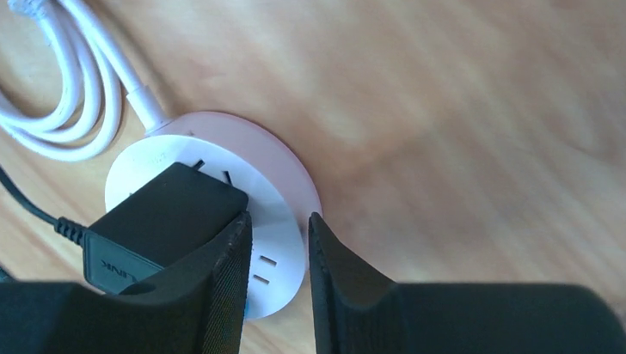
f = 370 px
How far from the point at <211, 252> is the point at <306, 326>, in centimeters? 13.8 centimeters
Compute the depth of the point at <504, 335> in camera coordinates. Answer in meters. 0.032 meters
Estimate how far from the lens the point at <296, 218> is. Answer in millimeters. 149 millimeters
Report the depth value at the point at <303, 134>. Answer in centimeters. 16.0 centimeters
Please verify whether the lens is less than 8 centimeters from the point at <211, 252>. No
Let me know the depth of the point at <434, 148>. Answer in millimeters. 148 millimeters
